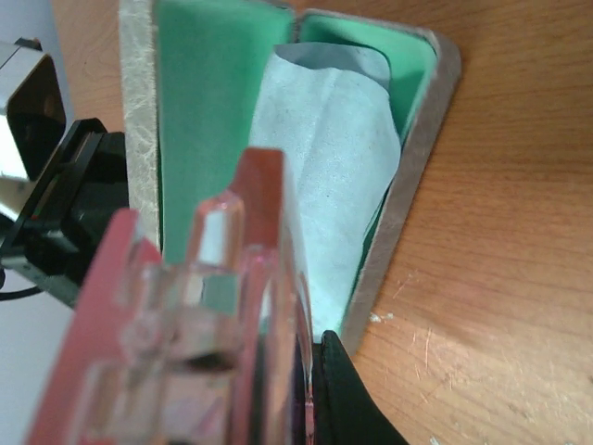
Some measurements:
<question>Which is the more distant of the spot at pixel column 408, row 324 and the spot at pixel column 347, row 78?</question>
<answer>the spot at pixel column 408, row 324</answer>
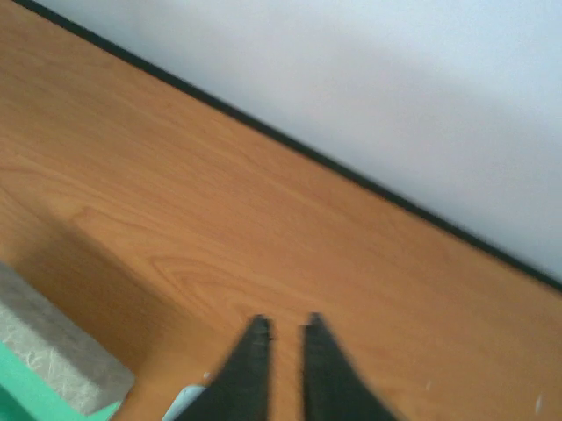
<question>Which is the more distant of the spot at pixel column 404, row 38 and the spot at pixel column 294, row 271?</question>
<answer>the spot at pixel column 294, row 271</answer>
